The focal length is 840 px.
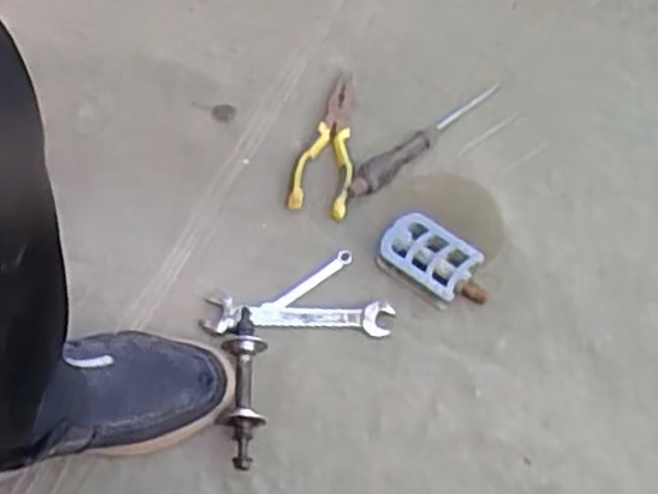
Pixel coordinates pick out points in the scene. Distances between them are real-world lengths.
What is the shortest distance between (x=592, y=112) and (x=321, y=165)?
11.52 inches

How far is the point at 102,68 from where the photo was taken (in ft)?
3.069

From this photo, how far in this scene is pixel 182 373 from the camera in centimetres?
71.0

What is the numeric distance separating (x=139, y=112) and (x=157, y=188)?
100mm

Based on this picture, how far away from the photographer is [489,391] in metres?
0.767

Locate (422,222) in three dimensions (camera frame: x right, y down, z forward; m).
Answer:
(0.090, -0.024, 0.824)

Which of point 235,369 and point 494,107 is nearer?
point 235,369

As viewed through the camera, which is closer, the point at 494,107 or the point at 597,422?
the point at 597,422

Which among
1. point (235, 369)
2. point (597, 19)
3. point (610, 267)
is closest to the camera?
point (235, 369)

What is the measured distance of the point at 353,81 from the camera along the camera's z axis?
89.2 centimetres

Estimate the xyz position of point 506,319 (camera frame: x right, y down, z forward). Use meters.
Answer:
(0.164, 0.067, 0.797)

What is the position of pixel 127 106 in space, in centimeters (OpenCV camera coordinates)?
(-22.2, -15.5, 90.5)

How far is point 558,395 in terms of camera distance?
0.773 meters

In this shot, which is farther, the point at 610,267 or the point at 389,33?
the point at 389,33

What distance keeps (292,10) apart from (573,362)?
548 mm

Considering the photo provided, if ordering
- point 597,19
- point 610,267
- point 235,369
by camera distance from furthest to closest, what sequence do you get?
point 597,19, point 610,267, point 235,369

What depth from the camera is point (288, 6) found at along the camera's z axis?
105.3cm

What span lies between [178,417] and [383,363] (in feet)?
0.628

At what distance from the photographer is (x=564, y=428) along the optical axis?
757 millimetres

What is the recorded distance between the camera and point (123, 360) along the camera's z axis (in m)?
0.695

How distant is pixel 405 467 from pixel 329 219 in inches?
9.68

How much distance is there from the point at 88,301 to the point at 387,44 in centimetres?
45.5

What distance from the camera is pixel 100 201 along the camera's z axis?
32.93 inches
